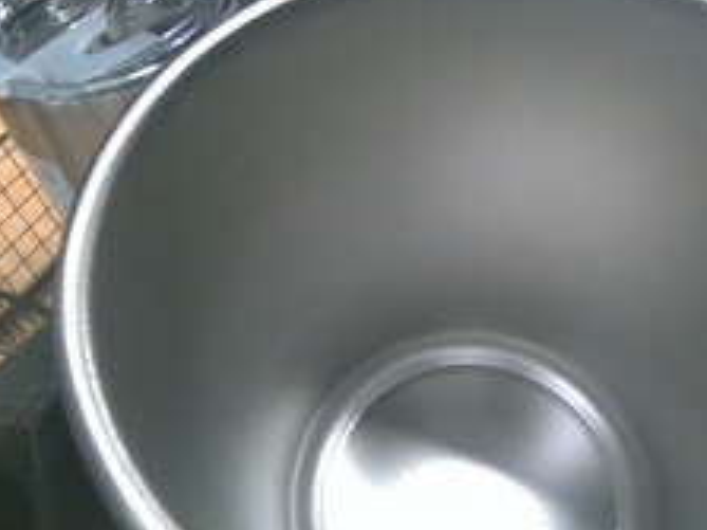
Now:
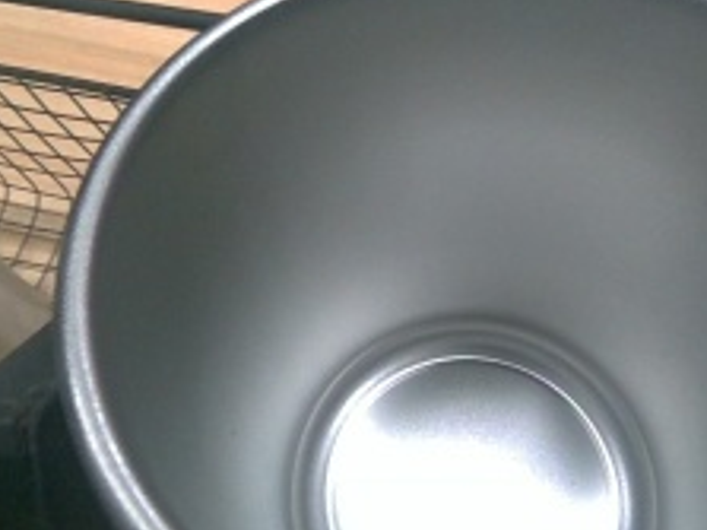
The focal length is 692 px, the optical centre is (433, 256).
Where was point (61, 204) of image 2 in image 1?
hidden
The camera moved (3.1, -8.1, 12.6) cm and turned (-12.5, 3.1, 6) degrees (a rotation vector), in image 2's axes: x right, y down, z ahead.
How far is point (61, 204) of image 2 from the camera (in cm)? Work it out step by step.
Match in image 1: hidden, so can't triangulate
Depth by eye ≈ 25.1 cm
